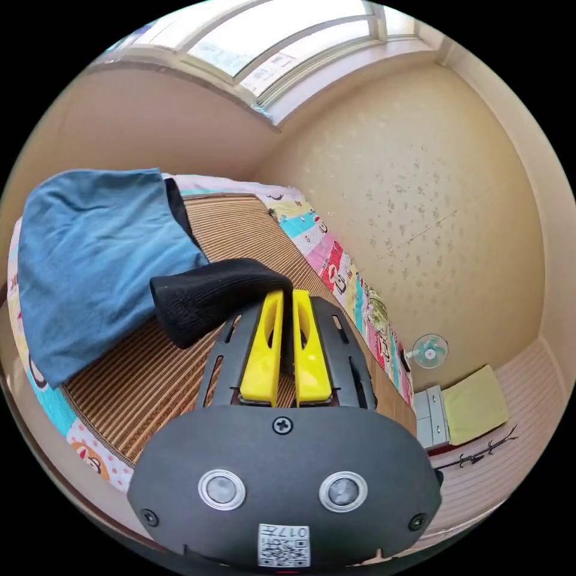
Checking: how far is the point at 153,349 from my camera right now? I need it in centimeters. It's about 23.9 cm away.
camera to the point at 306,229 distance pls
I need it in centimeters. About 104.5 cm from the camera.
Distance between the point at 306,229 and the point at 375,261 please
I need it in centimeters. Estimated: 74.2 cm.
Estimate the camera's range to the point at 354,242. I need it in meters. 1.381 m from the camera.
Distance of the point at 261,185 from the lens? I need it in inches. Close to 35.7 in.
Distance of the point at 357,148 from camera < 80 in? Yes.
